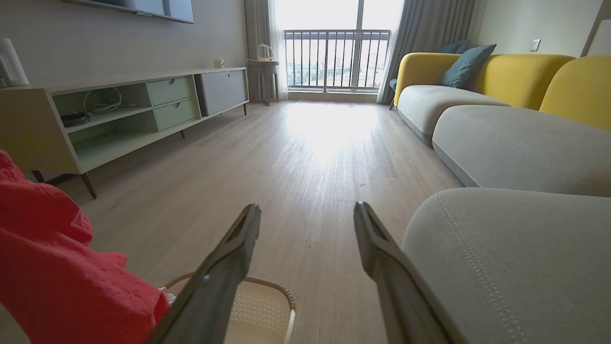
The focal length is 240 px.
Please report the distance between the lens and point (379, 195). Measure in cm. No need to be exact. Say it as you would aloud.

one hundred fourteen centimetres

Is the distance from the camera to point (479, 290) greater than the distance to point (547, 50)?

no

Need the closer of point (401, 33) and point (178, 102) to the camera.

point (178, 102)

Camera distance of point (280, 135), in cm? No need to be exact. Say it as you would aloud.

two hundred three centimetres

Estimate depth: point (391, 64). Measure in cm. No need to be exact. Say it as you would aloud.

three hundred thirty-three centimetres

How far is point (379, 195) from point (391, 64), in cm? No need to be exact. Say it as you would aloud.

two hundred eighty-seven centimetres

